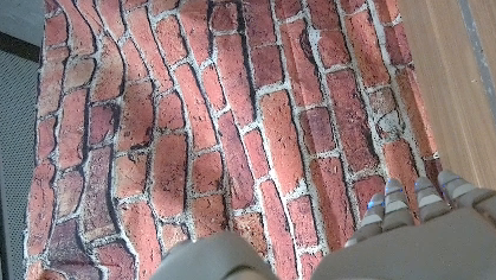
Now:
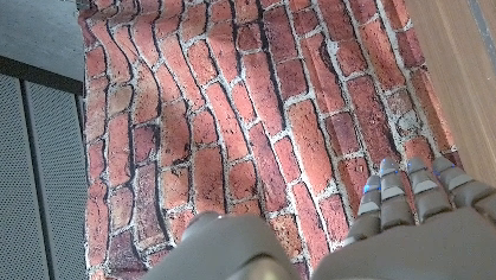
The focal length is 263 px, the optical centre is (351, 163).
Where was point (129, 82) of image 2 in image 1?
[92, 55]
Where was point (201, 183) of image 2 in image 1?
[161, 172]
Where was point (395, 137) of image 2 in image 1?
[375, 138]
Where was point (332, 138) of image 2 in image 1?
[305, 134]
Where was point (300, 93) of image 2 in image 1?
[275, 82]
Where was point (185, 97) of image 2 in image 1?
[152, 77]
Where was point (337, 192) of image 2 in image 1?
[307, 194]
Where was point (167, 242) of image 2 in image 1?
[117, 235]
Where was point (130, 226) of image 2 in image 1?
[77, 214]
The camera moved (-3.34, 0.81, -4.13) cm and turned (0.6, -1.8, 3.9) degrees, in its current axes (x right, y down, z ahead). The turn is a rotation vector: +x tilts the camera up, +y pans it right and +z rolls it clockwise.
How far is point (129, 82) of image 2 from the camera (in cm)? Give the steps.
Match in image 1: (92, 55)
Lens distortion: small, but non-square pixels can throw off triangulation
Depth ≈ 73.3 cm
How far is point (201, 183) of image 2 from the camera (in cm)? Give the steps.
Match in image 1: (161, 172)
Lens distortion: small
Without the rotation = (161, 172) rotated by (-0.6, 1.8, -3.9) degrees = (174, 187)
Disparity in x = 174 - 201 = -27 px
Pixels from centre = 174 - 351 = -177 px
Depth = (focal length · move right - pixels from centre · move ahead) / disparity = (263 · (-3.34) - (-177) · (-4.13)) / (-27) = (-878.42 - 731.01) / (-27) = -1609.43 / (-27) = 59.6 cm
